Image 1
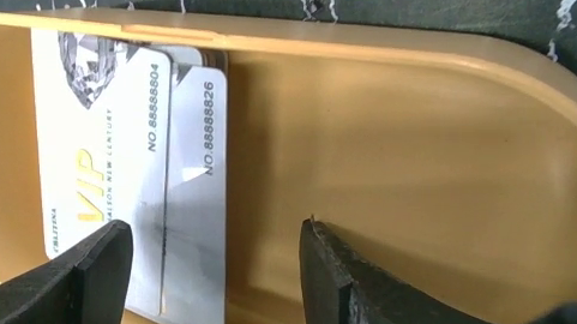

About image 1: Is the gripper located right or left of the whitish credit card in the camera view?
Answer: right
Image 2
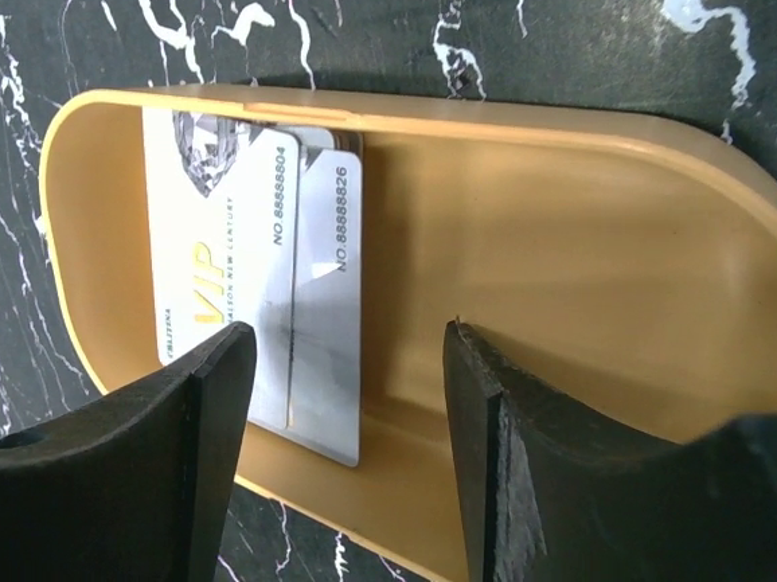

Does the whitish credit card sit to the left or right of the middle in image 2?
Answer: left
